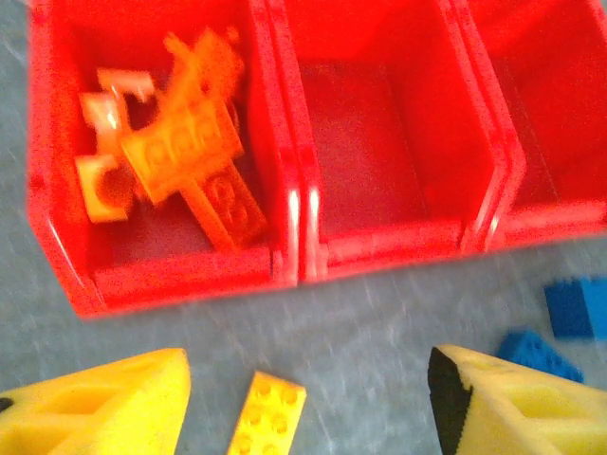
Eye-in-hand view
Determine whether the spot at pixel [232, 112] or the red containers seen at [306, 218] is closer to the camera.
red containers seen at [306, 218]
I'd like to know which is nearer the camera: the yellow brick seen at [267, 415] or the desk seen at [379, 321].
yellow brick
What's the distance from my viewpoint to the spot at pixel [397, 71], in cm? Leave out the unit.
29.1
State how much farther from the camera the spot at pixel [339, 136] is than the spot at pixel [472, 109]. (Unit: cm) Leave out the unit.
6.4
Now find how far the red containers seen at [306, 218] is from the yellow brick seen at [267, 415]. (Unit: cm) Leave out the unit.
11.7
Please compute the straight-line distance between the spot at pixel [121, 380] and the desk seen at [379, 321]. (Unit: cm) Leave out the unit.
20.2
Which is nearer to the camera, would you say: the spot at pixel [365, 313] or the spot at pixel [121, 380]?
spot at pixel [121, 380]
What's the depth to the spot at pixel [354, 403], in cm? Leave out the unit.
23.4
